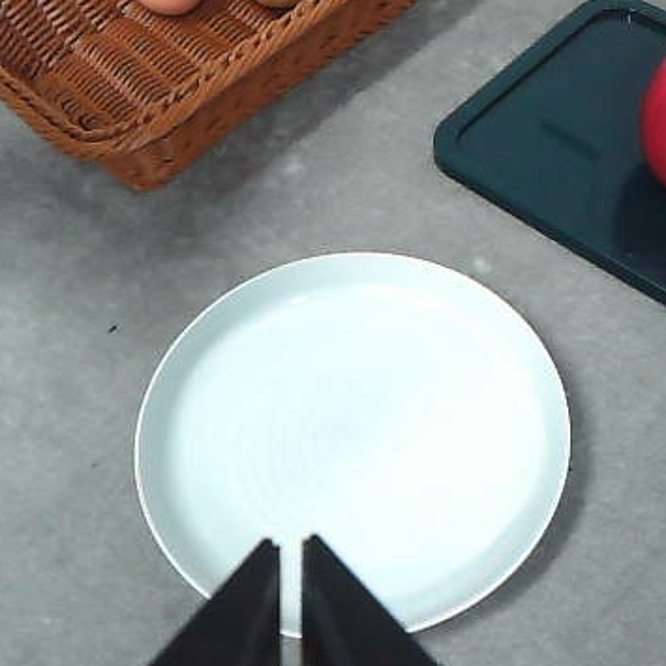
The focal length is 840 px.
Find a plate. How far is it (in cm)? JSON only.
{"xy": [357, 400], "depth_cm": 38.4}
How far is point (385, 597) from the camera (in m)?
0.34
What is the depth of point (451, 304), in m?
0.40
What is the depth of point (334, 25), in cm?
48.0
